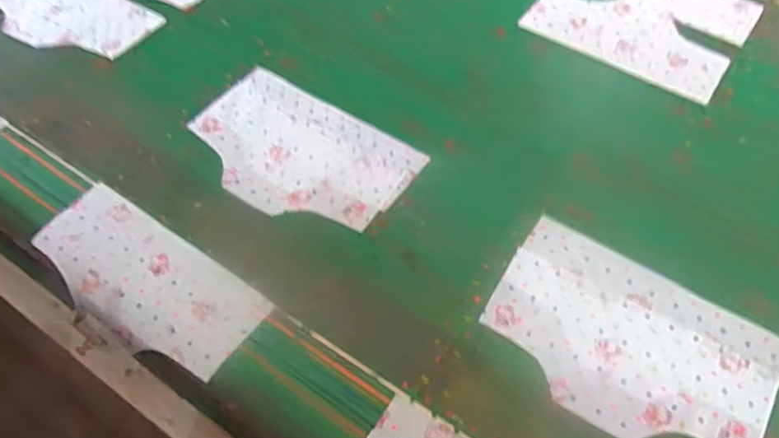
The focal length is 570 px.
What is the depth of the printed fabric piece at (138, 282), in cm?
73.1
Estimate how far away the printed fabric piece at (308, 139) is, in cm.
82.9
